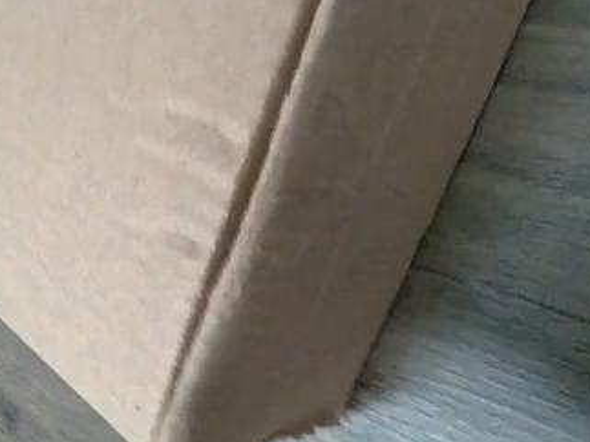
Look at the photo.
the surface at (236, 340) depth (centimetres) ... 10
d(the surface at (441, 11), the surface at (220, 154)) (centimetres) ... 4
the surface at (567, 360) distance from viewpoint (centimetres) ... 12
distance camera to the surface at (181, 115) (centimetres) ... 10
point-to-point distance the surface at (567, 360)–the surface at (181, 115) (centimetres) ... 8
